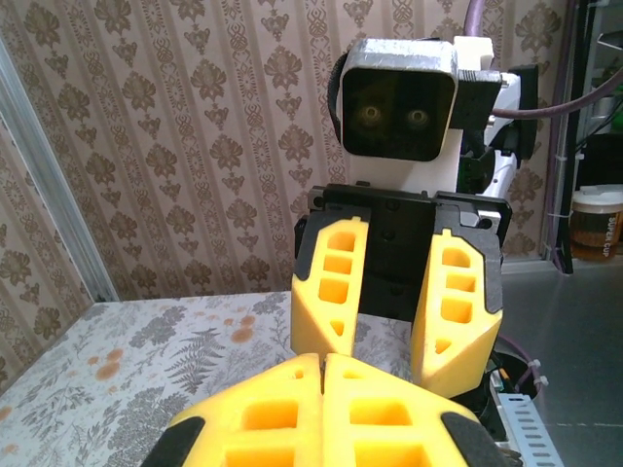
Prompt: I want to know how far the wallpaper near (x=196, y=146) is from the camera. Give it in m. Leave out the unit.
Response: 0.751

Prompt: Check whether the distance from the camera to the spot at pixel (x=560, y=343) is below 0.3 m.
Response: no

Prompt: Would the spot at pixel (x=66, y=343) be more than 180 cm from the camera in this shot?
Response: no

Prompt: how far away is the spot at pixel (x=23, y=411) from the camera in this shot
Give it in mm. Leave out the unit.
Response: 604

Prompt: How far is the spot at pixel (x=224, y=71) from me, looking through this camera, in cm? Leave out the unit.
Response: 68.1

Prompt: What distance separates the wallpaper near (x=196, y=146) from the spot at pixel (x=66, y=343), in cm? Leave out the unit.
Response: 47.2

